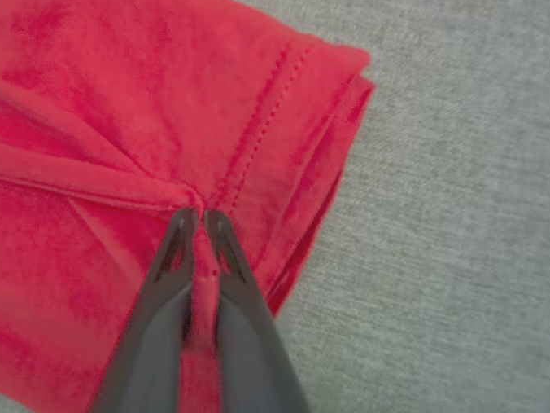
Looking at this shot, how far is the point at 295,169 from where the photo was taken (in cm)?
10.9

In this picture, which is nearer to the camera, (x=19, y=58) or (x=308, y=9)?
(x=19, y=58)

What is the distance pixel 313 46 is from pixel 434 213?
0.056m

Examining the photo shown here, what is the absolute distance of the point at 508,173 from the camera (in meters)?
0.123

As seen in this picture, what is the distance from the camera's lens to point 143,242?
0.353 ft

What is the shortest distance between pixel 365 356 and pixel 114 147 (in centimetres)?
9.0

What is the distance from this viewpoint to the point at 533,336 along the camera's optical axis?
120 millimetres

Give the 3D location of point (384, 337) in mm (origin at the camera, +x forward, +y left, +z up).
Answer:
(118, -28, -35)

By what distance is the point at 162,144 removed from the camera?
109 mm

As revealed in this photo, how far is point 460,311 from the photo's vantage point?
12.0cm

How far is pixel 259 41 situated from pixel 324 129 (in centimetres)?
2.9

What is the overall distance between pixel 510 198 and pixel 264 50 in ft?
0.253

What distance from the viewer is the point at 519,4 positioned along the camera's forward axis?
0.422 feet

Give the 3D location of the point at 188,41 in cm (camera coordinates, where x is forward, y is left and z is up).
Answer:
(10.7, 2.4, 4.6)

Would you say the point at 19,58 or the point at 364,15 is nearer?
the point at 19,58

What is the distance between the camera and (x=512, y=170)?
4.84 inches

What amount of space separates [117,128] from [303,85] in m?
0.053

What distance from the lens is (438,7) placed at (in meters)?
0.127

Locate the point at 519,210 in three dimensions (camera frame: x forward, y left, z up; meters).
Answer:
(0.122, -0.064, -0.001)

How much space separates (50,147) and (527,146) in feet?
0.442
